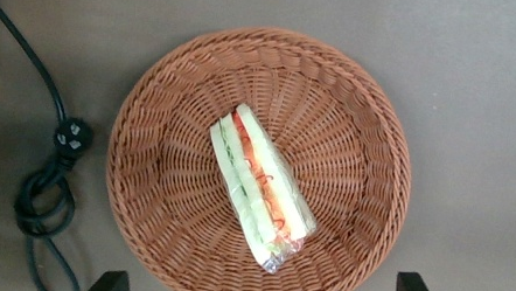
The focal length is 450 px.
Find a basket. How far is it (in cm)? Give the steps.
Pixel: (327, 116)
Edges: (107, 172), (410, 172)
Size in the image = 410 − 107 = 303 px
Real size ≈ 28.9 cm
Depth = focal length × real size / size in the image = 450 × 28.9 / 303 = 42.9 cm
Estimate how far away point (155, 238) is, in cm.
46.7
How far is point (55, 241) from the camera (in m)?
0.510
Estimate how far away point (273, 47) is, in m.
0.410
